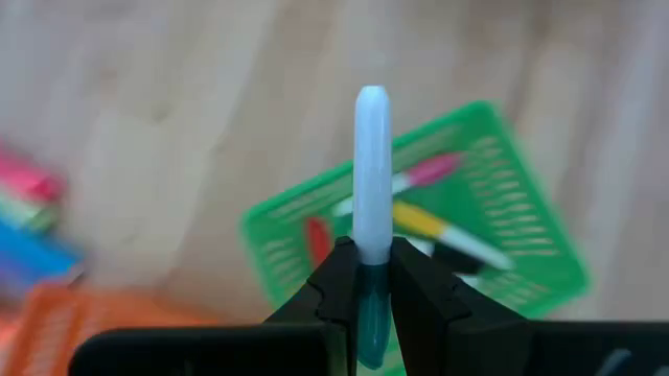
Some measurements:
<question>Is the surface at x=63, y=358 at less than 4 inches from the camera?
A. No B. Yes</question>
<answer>A</answer>
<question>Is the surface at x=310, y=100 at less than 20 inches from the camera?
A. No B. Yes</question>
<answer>B</answer>
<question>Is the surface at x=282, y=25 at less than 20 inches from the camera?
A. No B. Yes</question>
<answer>B</answer>
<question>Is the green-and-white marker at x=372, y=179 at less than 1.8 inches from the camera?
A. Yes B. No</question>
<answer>B</answer>
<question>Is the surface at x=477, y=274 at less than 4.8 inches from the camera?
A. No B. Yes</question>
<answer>A</answer>
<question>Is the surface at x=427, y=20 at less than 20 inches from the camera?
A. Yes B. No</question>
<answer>A</answer>
